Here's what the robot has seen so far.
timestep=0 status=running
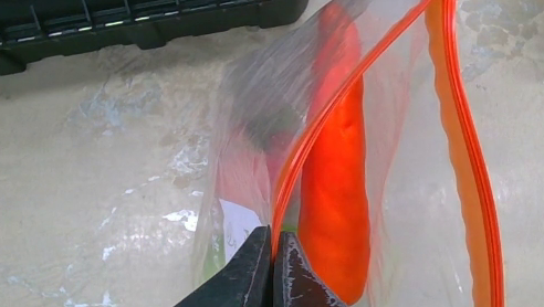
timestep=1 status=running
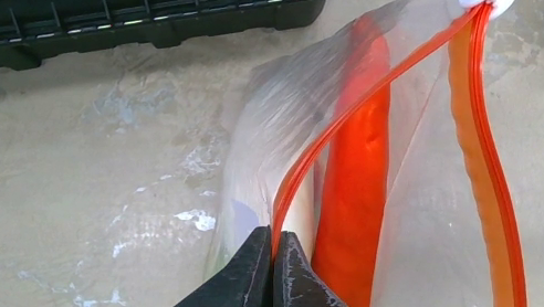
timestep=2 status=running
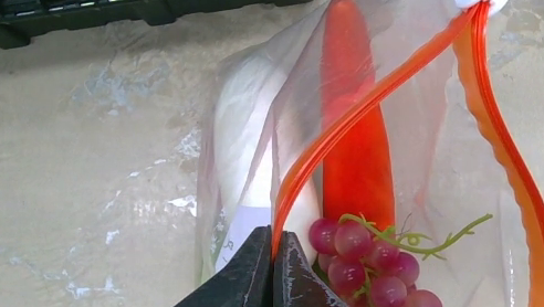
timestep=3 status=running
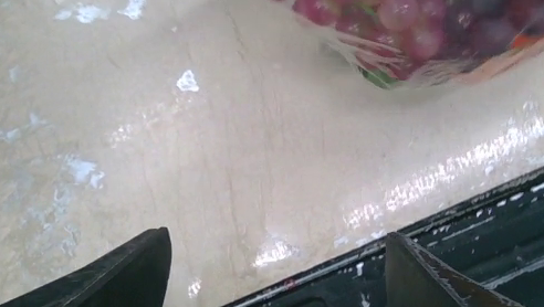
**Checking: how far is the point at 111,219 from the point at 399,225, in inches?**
9

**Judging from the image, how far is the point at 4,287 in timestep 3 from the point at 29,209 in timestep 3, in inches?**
3

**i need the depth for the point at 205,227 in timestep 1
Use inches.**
16

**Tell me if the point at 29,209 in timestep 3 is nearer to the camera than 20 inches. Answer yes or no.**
Yes.

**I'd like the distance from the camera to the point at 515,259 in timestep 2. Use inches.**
15

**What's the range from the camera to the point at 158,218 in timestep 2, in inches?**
15

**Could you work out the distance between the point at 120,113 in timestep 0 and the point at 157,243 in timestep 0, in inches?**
4

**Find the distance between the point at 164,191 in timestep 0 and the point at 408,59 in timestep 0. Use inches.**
9

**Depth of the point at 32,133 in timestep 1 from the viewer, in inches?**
16

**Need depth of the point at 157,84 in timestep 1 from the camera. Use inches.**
16

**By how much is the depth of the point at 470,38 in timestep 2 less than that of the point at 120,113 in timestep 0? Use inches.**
11

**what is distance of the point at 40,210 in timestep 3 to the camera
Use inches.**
15

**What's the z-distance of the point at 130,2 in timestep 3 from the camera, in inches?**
15

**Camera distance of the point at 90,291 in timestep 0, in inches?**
15

